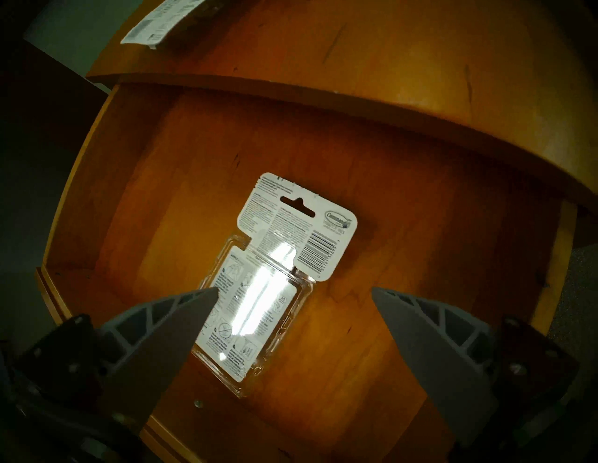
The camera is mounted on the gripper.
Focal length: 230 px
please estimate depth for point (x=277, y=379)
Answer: Somewhere near 0.192 m.
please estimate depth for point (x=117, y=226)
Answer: Somewhere near 0.288 m.
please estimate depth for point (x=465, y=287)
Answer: Somewhere near 0.162 m.
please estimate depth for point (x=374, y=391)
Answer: Somewhere near 0.167 m.
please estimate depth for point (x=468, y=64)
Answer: Somewhere near 0.092 m.
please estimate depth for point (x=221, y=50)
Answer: Somewhere near 0.143 m.
